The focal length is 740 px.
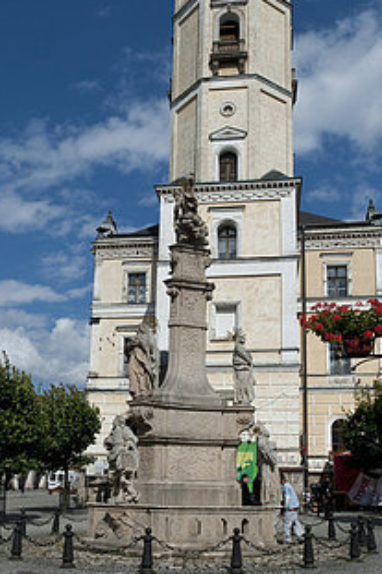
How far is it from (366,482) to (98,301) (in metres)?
17.7

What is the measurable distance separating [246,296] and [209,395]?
899 inches

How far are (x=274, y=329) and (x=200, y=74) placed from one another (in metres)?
14.9

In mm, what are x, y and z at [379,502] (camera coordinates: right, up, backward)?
(8373, -9556, -35323)

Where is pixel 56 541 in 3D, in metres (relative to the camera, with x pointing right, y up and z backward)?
(-3.08, -5.74, -17.43)

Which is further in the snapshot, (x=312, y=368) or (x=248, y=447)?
(x=312, y=368)

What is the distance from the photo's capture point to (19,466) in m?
24.0

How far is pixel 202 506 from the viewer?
1541cm

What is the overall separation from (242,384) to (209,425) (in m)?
3.68

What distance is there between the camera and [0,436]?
2375 cm

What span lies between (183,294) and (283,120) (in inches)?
1079

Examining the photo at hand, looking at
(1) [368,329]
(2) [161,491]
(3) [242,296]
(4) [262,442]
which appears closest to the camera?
(1) [368,329]

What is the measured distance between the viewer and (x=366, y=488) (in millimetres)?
34807

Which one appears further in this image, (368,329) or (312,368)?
(312,368)

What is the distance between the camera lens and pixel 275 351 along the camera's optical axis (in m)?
38.2

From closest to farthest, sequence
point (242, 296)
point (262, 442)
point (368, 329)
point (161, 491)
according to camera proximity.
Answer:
point (368, 329) < point (161, 491) < point (262, 442) < point (242, 296)

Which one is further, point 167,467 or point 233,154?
point 233,154

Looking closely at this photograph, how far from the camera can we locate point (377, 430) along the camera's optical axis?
30.1 meters

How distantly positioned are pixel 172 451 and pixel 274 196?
2576 centimetres

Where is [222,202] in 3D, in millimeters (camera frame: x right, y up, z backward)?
(1681, 4591, -39837)

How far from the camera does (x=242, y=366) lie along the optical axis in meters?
20.3

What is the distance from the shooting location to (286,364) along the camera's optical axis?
124 ft

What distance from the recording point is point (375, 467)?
33627 mm
